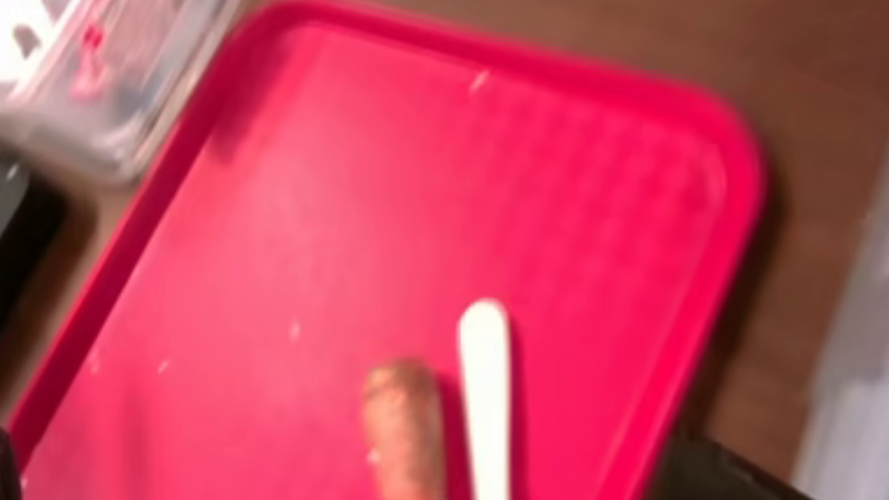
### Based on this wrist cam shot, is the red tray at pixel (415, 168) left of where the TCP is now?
nope

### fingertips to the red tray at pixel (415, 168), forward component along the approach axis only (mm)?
288 mm

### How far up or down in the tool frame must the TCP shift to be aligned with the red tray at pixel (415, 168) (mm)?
81 mm down

